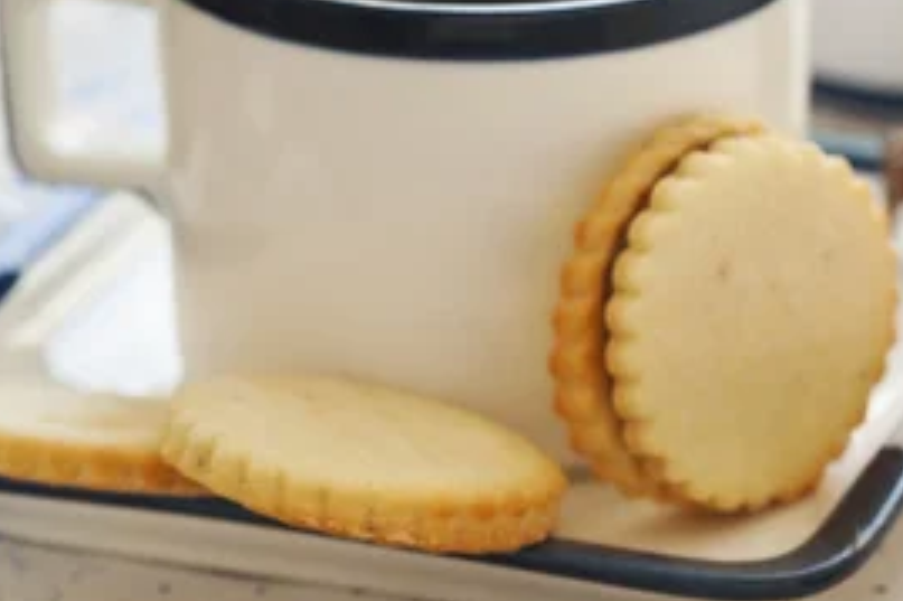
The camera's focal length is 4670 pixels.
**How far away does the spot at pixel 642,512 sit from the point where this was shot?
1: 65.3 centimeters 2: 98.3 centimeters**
1

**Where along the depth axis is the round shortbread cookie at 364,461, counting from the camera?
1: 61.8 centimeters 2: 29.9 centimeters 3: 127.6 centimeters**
1

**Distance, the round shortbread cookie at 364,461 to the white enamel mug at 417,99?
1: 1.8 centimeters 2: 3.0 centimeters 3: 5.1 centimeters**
3

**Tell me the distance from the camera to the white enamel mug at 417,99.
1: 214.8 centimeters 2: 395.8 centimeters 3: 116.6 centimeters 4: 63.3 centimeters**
4

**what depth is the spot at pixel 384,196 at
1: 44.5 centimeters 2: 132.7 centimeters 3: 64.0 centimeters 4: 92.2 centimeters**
3

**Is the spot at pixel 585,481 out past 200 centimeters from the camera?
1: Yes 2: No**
2

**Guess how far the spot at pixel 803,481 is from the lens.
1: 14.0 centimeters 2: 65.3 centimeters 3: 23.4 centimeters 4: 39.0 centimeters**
2

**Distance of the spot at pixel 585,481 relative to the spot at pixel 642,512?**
1.1 centimeters

